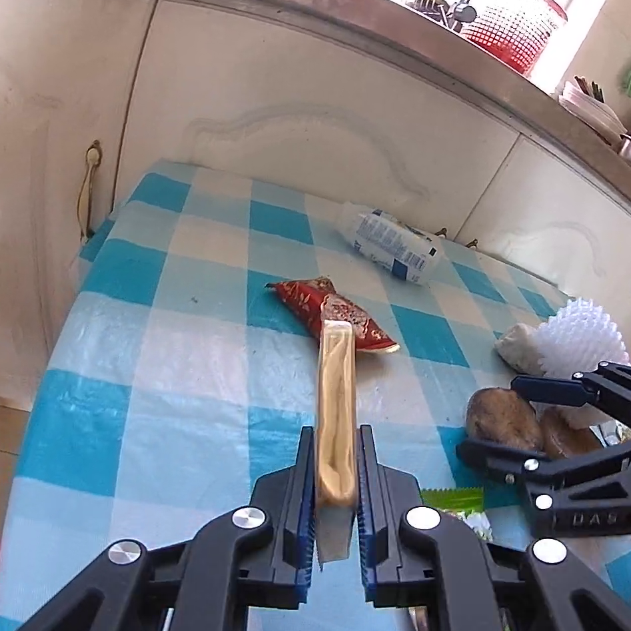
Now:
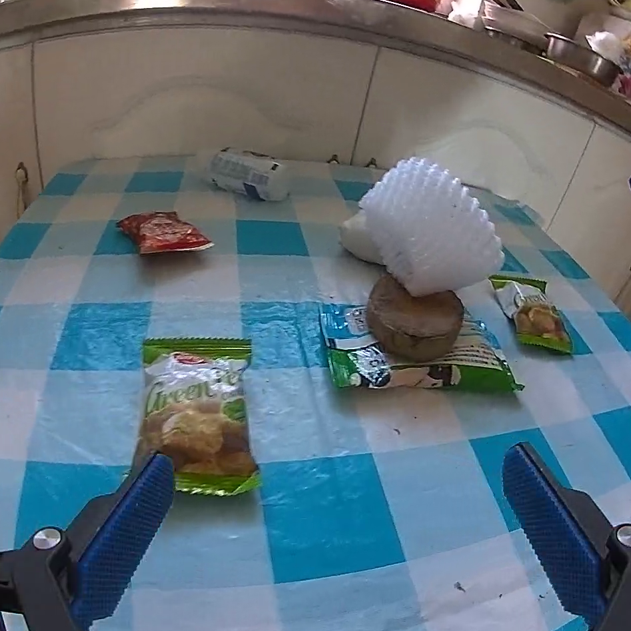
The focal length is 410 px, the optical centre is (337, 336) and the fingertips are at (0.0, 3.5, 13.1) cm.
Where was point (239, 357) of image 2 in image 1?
[478, 510]
